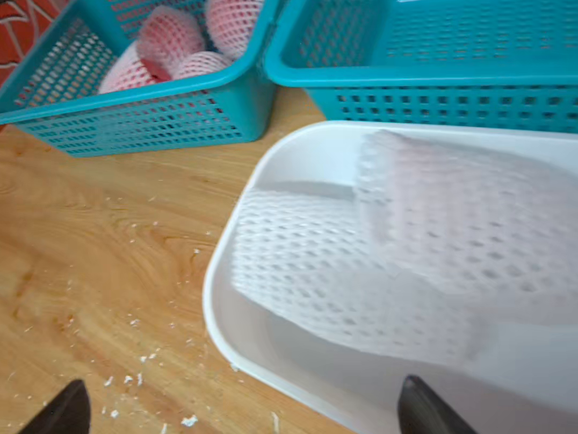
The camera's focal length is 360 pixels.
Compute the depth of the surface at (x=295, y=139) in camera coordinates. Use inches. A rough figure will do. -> 10 inches
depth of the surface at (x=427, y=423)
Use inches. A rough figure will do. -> 4 inches
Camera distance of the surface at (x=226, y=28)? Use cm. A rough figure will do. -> 39 centimetres
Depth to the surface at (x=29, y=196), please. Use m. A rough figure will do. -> 0.44 metres
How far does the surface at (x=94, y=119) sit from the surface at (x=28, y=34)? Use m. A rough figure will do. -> 0.48 metres
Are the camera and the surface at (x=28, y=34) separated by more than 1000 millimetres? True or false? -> False
